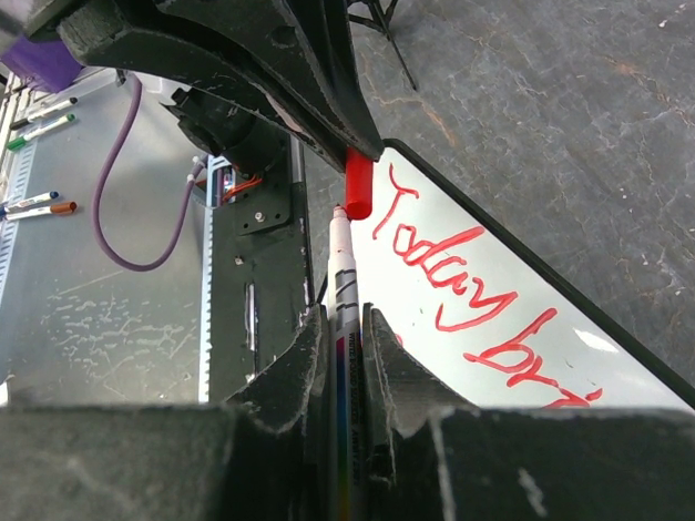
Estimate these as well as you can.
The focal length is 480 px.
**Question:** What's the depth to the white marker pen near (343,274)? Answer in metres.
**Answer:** 0.159 metres

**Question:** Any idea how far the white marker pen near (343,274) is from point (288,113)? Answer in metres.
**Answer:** 0.064 metres

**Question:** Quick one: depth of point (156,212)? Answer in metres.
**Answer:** 0.611 metres

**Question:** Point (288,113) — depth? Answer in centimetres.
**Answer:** 17.6 centimetres

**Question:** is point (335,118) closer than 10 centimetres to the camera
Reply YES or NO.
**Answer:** NO

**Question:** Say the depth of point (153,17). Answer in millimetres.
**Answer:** 125 millimetres

